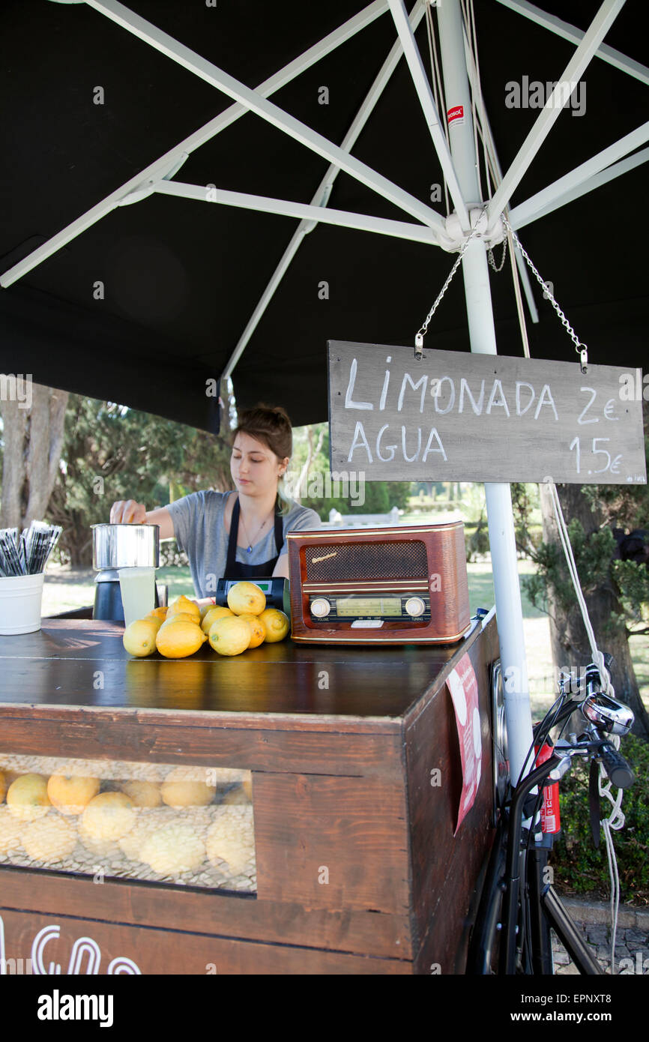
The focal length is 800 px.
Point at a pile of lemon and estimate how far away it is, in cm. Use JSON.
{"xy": [207, 627], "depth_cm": 163.3}
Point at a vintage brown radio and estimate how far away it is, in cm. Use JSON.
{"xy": [378, 585], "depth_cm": 150.1}
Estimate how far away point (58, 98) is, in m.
1.788
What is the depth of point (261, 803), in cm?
115.5
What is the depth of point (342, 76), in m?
2.172
